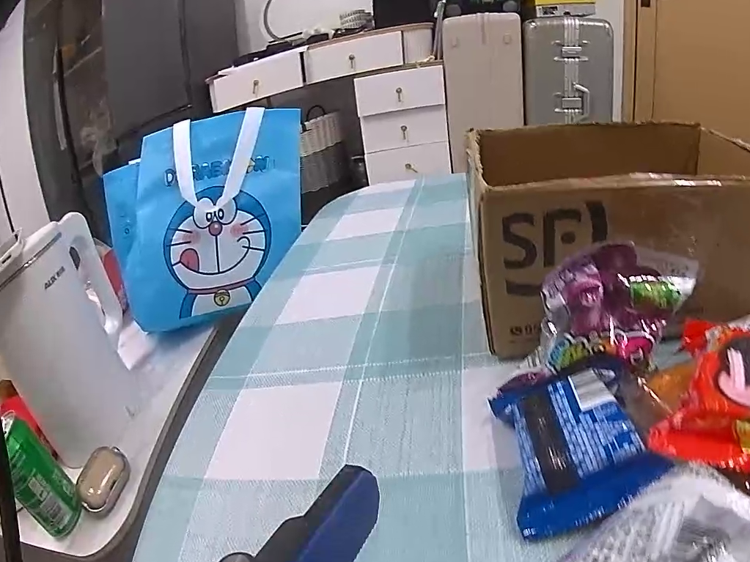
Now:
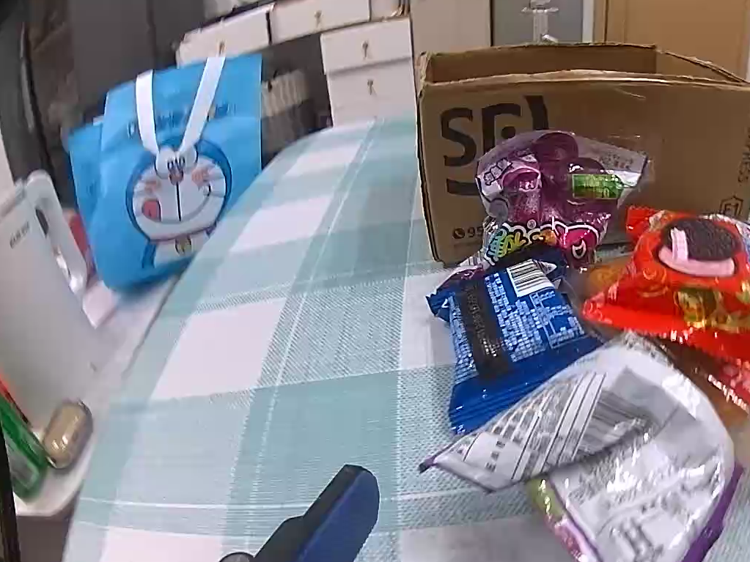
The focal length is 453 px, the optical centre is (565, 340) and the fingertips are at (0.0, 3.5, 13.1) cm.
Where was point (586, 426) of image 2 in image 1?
[671, 549]
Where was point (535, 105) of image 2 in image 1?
[595, 211]
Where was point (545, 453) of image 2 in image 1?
out of view
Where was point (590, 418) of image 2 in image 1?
[674, 542]
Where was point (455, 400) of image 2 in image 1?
[524, 508]
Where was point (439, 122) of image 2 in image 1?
[501, 227]
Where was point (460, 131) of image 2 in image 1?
[520, 235]
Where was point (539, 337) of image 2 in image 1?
[604, 453]
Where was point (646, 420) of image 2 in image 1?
[717, 536]
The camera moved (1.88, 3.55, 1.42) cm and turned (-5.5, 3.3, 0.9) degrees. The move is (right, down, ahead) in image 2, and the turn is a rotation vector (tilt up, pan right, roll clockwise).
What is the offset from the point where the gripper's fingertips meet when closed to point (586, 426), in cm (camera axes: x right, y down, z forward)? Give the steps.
Match in image 1: (671, 549)
Lens distortion: too large to triangulate
Depth ≈ 14.0 cm
Right of the camera = (x - centre x) * depth / focal length = (586 - 565) * 14.0 / 453 = 0.6 cm
Down from the camera = (y - centre y) * depth / focal length = (426 - 340) * 14.0 / 453 = 2.7 cm
Offset = (right, down, depth) - fingertips = (0.6, 2.7, 14.0) - (0.0, 3.5, 13.1) = (0.6, -0.8, 0.9) cm
Would the fingertips close on that exact spot? maybe
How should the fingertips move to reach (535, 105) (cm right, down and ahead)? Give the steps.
Match in image 1: (595, 211)
Lens distortion: too large to triangulate
Depth ≈ 23.6 cm
Right of the camera ≈ -1.7 cm
Down from the camera ≈ -13.6 cm
Offset = (right, down, depth) - fingertips = (-1.7, -13.6, 23.6) - (0.0, 3.5, 13.1) = (-1.7, -17.1, 10.5) cm
Would the fingertips close on that exact spot? no
